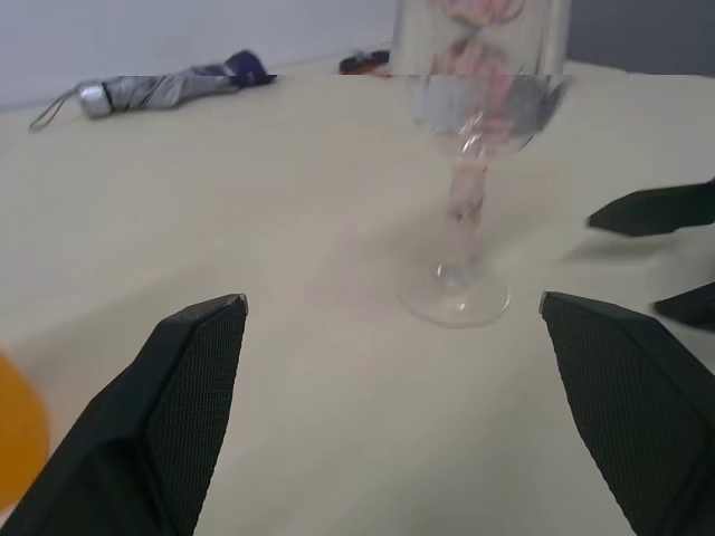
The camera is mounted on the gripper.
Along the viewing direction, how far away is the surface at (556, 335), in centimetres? 9.9 cm
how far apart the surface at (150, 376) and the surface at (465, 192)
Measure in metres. 0.174 m
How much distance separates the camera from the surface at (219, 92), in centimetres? 55.0 cm
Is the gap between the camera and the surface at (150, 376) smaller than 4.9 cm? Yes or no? no
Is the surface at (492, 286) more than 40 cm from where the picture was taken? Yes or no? no
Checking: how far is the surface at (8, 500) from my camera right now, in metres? 0.165 m
